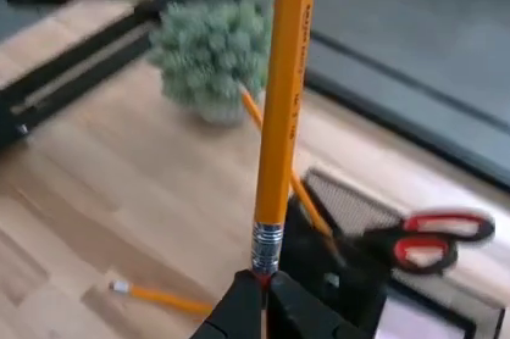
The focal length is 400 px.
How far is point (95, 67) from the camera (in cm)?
55.8
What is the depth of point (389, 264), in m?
0.299
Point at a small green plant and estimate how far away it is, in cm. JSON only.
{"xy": [212, 35], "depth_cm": 41.7}
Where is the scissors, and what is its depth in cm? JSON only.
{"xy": [415, 245], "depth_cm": 28.9}
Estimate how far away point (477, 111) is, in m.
1.699
